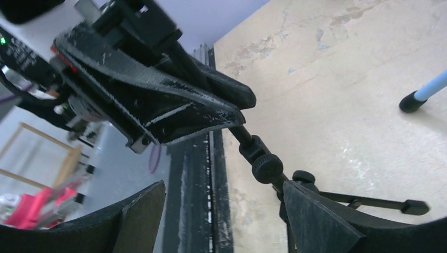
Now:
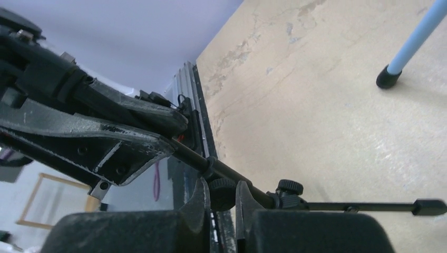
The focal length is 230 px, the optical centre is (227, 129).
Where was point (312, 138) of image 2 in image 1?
[324, 144]
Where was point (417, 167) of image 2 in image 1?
[423, 189]
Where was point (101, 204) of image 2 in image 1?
[88, 166]
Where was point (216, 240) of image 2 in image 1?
[209, 221]
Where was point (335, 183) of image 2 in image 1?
[341, 189]
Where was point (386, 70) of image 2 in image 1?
[412, 95]
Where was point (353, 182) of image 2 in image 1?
[359, 191]
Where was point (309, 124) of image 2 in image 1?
[324, 130]
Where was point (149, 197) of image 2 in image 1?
[143, 168]
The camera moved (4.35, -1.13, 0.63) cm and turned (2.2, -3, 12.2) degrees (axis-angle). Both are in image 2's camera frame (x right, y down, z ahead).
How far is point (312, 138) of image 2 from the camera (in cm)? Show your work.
In image 1: (324, 144)
Lens distortion: small
Without the rotation = (324, 144) rotated by (-2.2, 3, -12.2) degrees = (341, 131)
Shift in x = 341 - 312 = 29 px
Pixels from centre = 341 - 227 = 114 px
Depth = (focal length * move right - pixels from centre * move ahead) / shift = (230 * 4.35 - 114 * 0.63) / 29 = (1000.5 - 71.82) / 29 = 928.68 / 29 = 32.0 cm
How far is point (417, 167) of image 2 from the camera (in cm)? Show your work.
In image 1: (423, 189)
Lens distortion: small
Without the rotation = (423, 189) rotated by (-2.2, 3, -12.2) degrees = (456, 155)
Shift in x = 456 - 417 = 39 px
Pixels from centre = 456 - 227 = 229 px
Depth = (focal length * move right - pixels from centre * move ahead) / shift = (230 * 4.35 - 229 * 0.63) / 39 = (1000.5 - 144.27) / 39 = 856.23 / 39 = 22.0 cm
